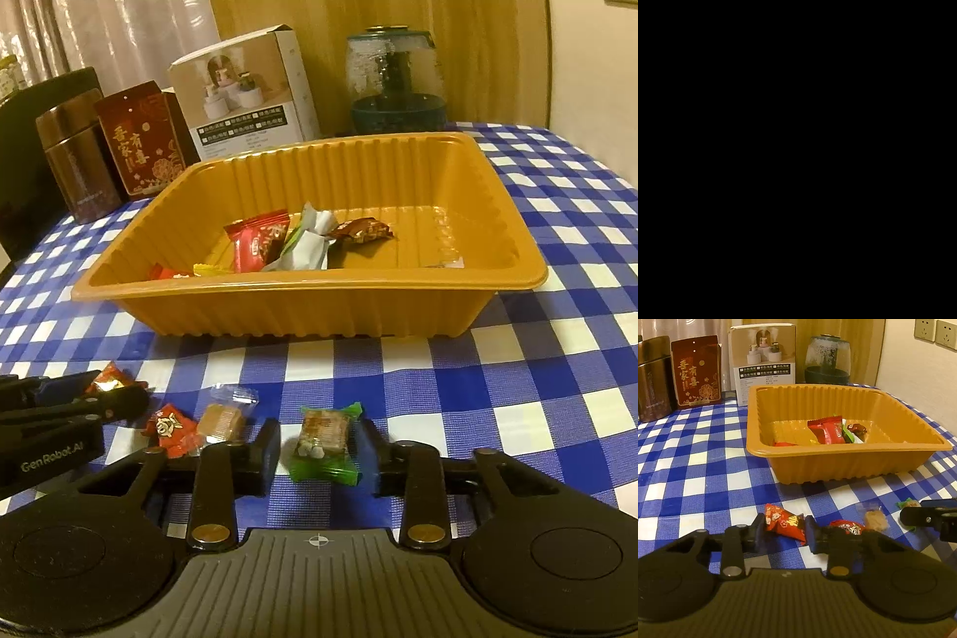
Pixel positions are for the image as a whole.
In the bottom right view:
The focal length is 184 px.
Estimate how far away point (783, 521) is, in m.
0.150
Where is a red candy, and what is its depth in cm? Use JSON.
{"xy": [785, 524], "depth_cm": 15.0}
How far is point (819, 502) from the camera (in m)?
0.194
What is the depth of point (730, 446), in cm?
26.5
